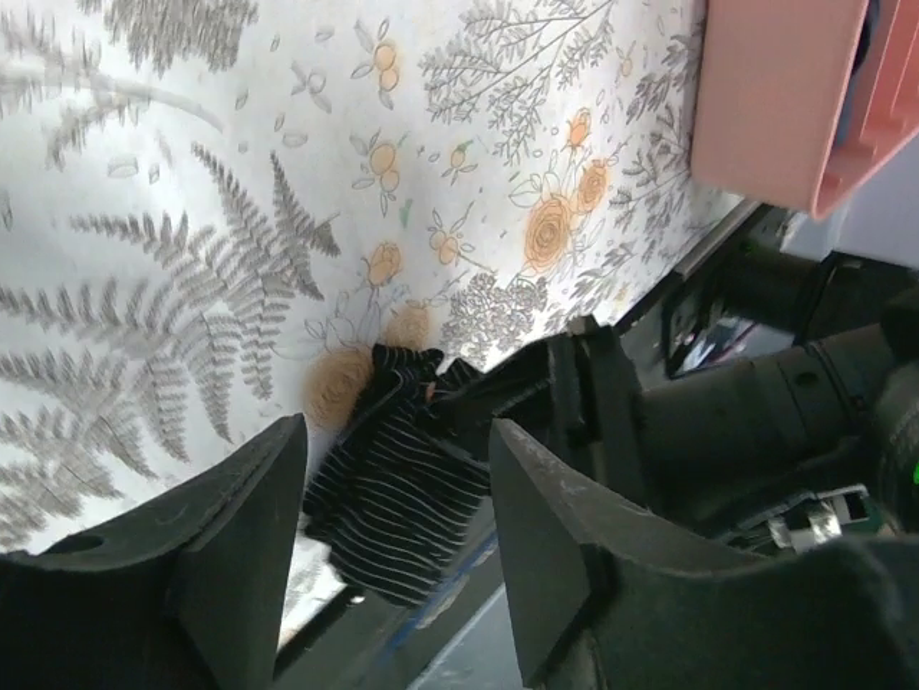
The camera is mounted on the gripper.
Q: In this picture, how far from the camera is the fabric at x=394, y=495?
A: Approximately 10.5 in
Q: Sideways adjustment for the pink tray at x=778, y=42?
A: Right by 8.2 in
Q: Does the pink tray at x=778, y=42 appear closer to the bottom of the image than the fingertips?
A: No
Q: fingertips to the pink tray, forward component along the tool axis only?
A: Approximately 10.5 in
